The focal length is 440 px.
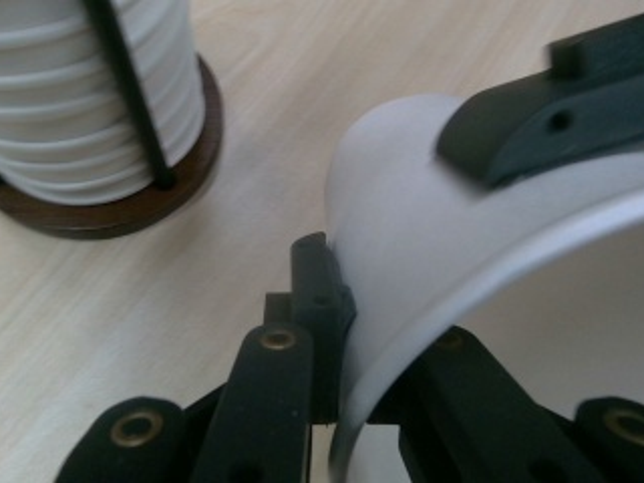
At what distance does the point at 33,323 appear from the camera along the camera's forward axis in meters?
0.155

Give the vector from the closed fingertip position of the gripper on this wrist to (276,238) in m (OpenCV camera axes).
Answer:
(-0.021, -0.009, 0.071)

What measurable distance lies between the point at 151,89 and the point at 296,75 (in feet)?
0.330

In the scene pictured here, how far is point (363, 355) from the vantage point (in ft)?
0.245

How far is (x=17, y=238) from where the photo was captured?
0.164m

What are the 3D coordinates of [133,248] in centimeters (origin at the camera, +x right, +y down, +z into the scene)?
(-7.6, 0.3, 17.2)

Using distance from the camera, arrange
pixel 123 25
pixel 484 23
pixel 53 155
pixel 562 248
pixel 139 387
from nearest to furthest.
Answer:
1. pixel 562 248
2. pixel 123 25
3. pixel 53 155
4. pixel 139 387
5. pixel 484 23

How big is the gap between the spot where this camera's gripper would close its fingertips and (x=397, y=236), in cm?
3.5

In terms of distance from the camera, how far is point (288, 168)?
19.7cm

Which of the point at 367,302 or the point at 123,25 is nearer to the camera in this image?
the point at 367,302

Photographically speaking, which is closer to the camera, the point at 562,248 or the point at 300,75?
the point at 562,248

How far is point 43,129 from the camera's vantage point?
0.385 feet

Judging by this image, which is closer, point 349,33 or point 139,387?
point 139,387

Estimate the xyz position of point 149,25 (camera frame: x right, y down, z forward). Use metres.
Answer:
(-0.045, -0.057, 0.111)

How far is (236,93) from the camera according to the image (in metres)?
0.206

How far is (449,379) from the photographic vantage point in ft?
0.208

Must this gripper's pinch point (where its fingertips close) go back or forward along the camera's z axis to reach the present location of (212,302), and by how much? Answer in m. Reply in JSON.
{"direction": "forward", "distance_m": 0.056}

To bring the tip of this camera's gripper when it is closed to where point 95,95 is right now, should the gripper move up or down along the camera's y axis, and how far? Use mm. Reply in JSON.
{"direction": "up", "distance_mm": 47}

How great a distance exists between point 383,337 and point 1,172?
14.7 cm

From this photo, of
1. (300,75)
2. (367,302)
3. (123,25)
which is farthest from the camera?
(300,75)

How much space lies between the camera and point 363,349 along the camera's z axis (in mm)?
75

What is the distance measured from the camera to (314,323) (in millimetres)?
77

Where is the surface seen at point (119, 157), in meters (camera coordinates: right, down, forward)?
(-0.068, -0.028, 0.142)

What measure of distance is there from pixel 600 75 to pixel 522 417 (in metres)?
0.050

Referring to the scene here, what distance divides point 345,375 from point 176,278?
0.112m

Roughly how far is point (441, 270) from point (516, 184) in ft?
0.058
